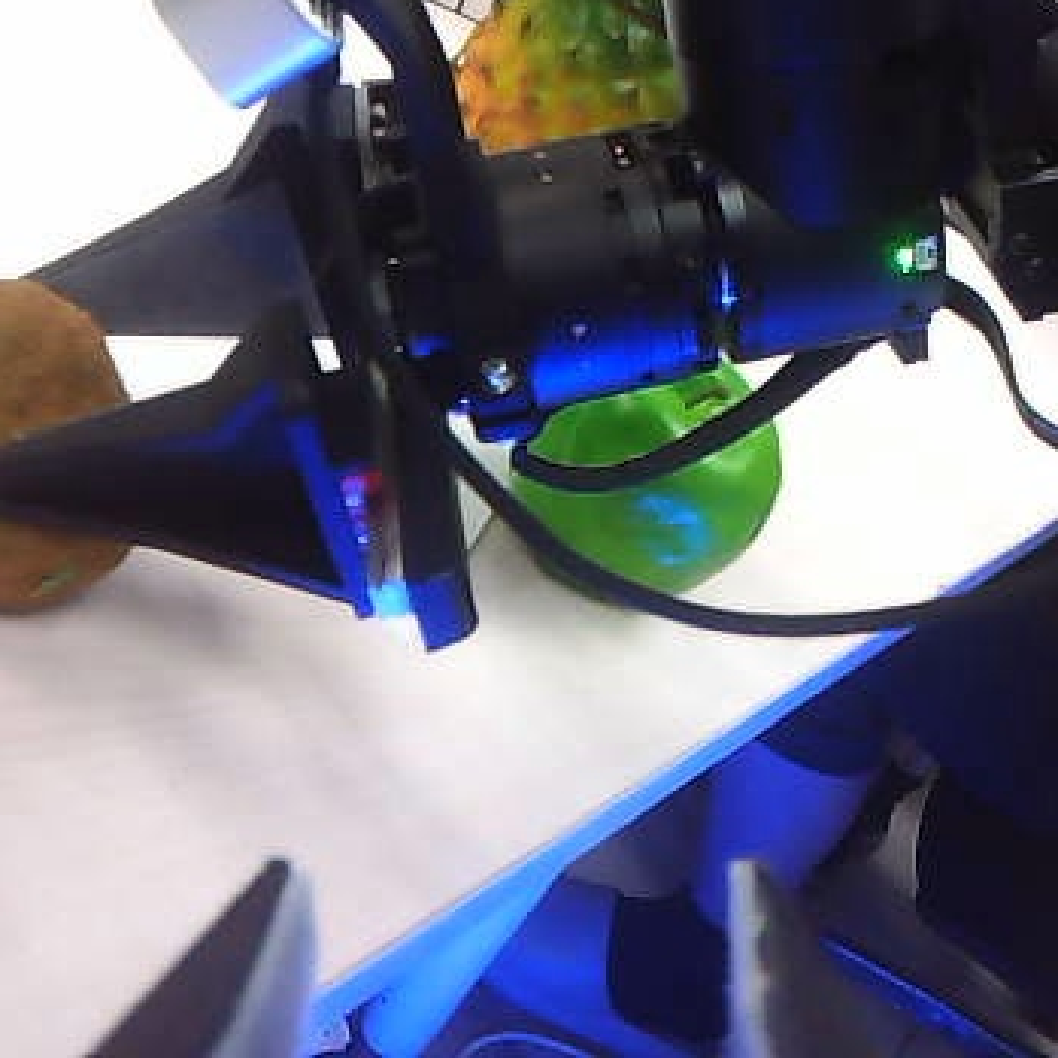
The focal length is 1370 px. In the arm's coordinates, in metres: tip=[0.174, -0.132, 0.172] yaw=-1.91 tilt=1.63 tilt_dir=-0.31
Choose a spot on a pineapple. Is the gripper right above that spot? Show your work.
Pineapple: pixel (568, 59)
Spot straight below the gripper: below the image
Gap right in the image ~ -0.002 m
Gap up in the image ~ 0.414 m
Image right, in the arm's axes = (cos(yaw), sin(yaw)) = (cos(-1.91), sin(-1.91)) = (-0.333, -0.943)
Image up, in the arm's axes = (-sin(yaw), cos(yaw)) = (0.943, -0.333)
Move = gap right * image right + gap up * image up = -0.002 * (-0.333, -0.943) + 0.414 * (0.943, -0.333) = (0.391, -0.136) m
Target = tip + move = (0.174, -0.132) + (0.391, -0.136) = (0.565, -0.268) m
Distance to move = sqrt(0.391**2 + (-0.136)**2) = 0.414 m
Lined up (within 0.02 m)? 0.414 >= 0.02, so no
